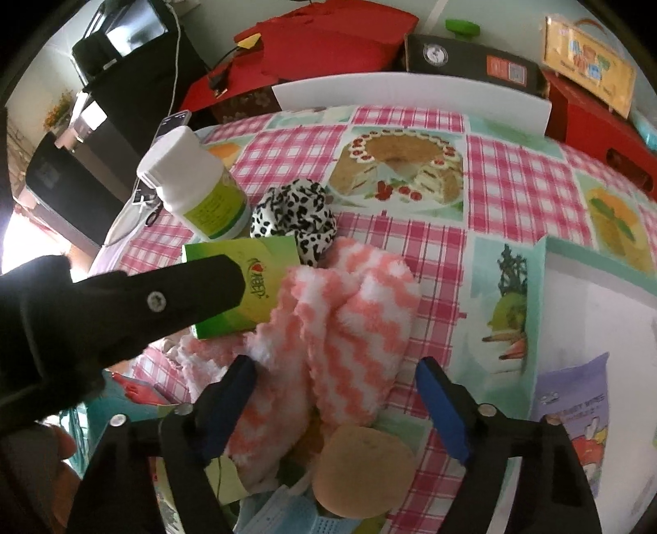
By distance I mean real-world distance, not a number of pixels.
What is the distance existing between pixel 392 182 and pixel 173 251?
8.69 inches

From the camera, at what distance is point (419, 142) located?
19.5 centimetres

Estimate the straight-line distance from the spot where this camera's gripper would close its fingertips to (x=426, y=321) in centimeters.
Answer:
5.6

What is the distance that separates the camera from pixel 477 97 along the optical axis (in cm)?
20.3

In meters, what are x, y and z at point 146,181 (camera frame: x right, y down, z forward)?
(-0.128, -0.074, 0.126)

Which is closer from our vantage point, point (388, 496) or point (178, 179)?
point (388, 496)

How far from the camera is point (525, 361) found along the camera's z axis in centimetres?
10.9

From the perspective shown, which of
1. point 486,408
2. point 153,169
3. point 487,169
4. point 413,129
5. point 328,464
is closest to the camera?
point 486,408

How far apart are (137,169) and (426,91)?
1.057ft

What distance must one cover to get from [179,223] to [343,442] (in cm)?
27.2

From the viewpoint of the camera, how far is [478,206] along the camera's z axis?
15.7 centimetres

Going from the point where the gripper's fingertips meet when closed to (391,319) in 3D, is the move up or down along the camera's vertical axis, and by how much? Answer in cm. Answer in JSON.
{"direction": "up", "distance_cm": 2.4}

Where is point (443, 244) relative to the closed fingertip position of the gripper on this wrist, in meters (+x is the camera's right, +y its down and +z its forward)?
(0.072, -0.066, 0.024)

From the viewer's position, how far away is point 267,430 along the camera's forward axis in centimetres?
10.5

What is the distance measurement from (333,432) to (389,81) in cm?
36.8

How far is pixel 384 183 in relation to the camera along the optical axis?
18.7cm

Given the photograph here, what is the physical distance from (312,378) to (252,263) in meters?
0.063

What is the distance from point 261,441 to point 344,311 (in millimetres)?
75

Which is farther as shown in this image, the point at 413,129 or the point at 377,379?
the point at 413,129

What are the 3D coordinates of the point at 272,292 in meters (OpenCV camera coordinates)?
(-0.030, 0.001, 0.123)

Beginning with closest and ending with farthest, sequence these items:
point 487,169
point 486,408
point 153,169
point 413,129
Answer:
point 486,408 → point 153,169 → point 487,169 → point 413,129

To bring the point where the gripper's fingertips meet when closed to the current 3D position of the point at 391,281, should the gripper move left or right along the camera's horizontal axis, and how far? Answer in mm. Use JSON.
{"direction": "right", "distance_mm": 25}

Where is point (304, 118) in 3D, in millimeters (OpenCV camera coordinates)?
(-34, -209, 256)

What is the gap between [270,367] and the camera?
0.103 m

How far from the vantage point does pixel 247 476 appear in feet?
0.309

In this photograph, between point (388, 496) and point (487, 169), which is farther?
point (487, 169)

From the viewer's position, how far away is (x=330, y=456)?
98 millimetres
